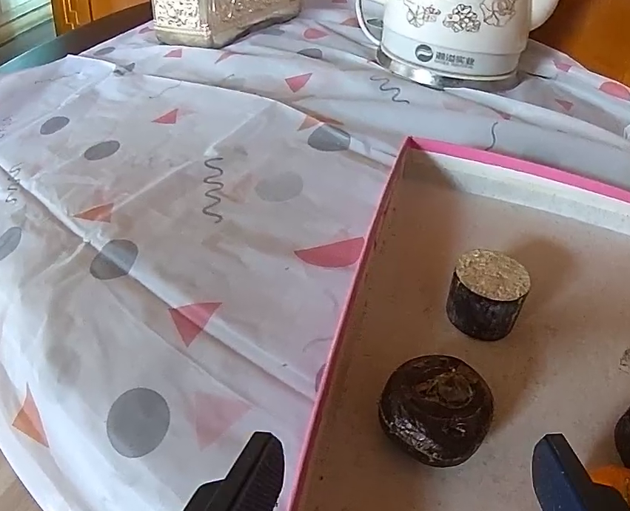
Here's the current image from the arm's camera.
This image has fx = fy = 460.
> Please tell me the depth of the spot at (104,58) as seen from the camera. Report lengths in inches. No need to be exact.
Roughly 19 in
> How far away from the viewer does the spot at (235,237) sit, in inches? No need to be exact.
Roughly 10 in
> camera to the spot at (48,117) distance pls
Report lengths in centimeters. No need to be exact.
Roughly 39 cm
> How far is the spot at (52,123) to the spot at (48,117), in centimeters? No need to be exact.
Roughly 2 cm
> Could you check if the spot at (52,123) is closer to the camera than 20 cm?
No
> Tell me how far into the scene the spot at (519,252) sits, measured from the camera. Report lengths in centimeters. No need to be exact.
Roughly 23 cm
